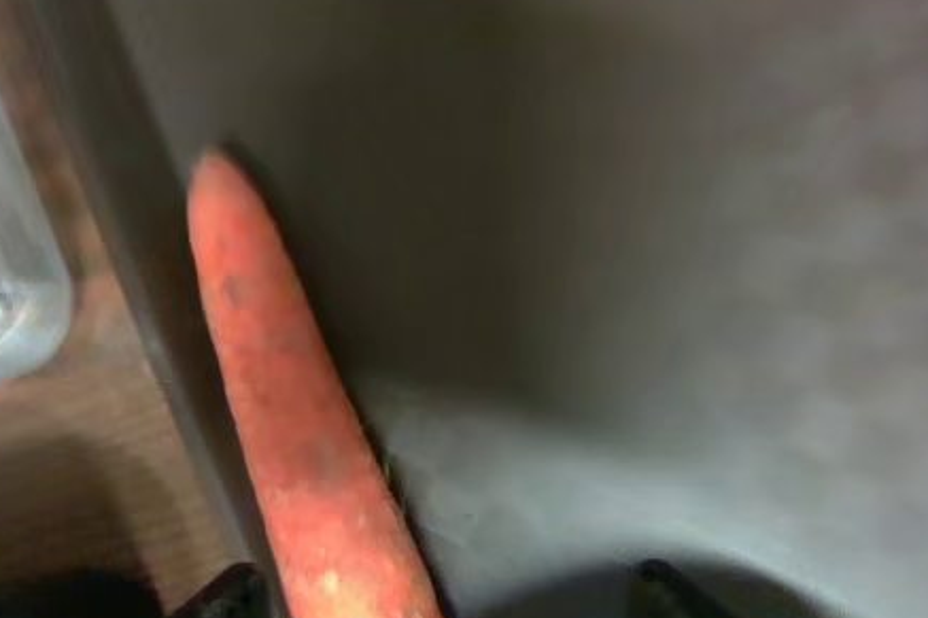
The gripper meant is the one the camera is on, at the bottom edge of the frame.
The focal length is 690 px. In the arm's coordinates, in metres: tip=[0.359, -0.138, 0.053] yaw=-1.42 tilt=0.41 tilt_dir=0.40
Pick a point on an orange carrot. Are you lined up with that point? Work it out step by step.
Orange carrot: at (351, 568)
Where the gripper would land: (471, 492)
Offset right in the picture ~ -0.021 m
Offset up in the picture ~ -0.010 m
Picture right, in the arm's axes = (cos(yaw), sin(yaw)) = (cos(-1.42), sin(-1.42)) = (0.150, -0.989)
Picture up, in the arm's axes = (-sin(yaw), cos(yaw)) = (0.989, 0.150)
Move = offset right * picture right + offset up * picture up = -0.021 * (0.150, -0.989) + (-0.010) * (0.989, 0.150) = (-0.013, 0.019) m
Goal = tip + move = (0.359, -0.138) + (-0.013, 0.019) = (0.346, -0.119) m
Length of the move = sqrt((-0.013)**2 + 0.019**2) = 0.023 m
Lined up (within 0.02 m)? 0.023 >= 0.02, so no
